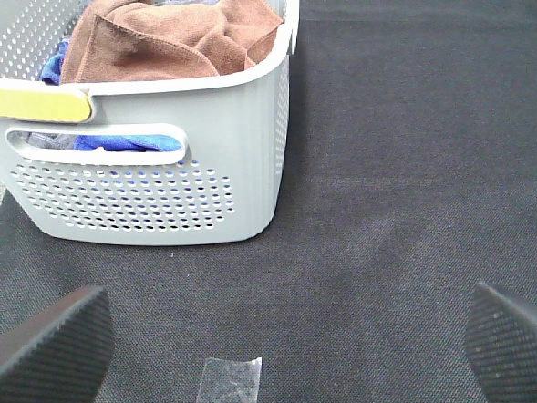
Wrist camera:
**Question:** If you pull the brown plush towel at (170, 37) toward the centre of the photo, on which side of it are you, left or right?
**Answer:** Right

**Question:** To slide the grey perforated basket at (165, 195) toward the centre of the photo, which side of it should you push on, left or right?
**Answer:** Left

